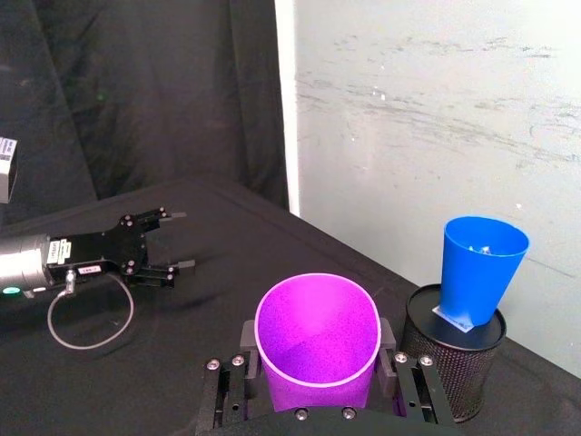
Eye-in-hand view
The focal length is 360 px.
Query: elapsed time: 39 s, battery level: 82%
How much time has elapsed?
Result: 39 seconds have elapsed.
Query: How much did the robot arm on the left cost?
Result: I can't tell its price from a photo.
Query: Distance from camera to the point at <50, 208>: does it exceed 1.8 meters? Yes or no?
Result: no
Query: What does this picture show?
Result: It shows a robot workspace with two grippers, a couple of colourful cups and a black mesh cylinder on a dark cloth.
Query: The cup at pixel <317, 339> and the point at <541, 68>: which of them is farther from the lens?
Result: the point at <541, 68>
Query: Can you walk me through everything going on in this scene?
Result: A gripper at the bottom holds an open container above a table covered in black cloth, and another robot arm with a black gripper reaches in from the left. On the right, a tumbler rests on top of a dark mesh cylinder. Behind the table are a dark curtain and a scuffed pale wall.
